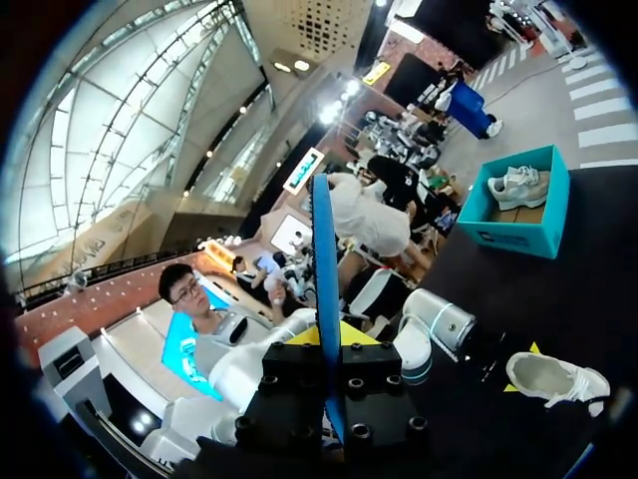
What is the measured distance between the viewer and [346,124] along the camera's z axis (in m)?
6.07

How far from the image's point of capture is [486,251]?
598mm

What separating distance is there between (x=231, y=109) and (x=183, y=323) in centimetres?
553.6

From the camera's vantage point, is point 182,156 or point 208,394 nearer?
point 208,394

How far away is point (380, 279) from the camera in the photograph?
1461mm

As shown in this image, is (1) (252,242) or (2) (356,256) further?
(1) (252,242)

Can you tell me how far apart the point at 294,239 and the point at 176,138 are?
4782 millimetres

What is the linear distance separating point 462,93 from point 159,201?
6.35 metres

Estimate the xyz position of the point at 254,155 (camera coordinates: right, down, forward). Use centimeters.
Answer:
(-255.3, -294.0, 606.8)

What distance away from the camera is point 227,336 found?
69.9cm

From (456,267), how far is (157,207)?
575.9 centimetres

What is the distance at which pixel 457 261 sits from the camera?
73.2 centimetres

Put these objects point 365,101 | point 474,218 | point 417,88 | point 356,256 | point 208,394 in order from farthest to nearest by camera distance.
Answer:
point 365,101 → point 417,88 → point 356,256 → point 208,394 → point 474,218

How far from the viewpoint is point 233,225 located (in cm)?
712.1

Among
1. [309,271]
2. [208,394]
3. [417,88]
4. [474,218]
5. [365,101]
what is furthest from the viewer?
[365,101]

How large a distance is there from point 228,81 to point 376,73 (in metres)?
4.08

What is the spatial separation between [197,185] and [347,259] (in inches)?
194.86

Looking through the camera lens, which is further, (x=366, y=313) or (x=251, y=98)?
(x=251, y=98)

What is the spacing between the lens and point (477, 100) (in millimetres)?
1840

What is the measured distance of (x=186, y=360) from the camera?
1.17 m

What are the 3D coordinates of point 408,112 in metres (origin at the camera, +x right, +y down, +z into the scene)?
(1.896, -3.360, 4.289)

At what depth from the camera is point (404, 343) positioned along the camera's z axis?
1.430 feet

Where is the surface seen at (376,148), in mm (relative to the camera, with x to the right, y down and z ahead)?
(1074, -2416, 4756)
